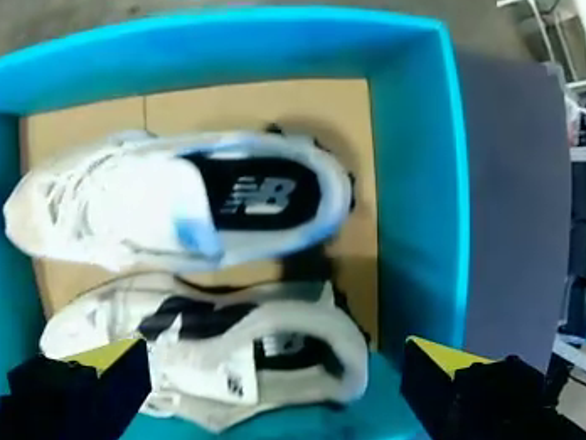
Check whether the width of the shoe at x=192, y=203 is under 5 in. yep
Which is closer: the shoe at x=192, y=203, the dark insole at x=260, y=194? the shoe
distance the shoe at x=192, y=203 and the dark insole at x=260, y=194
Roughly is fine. 3 in
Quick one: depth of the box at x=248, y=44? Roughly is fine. 8 in
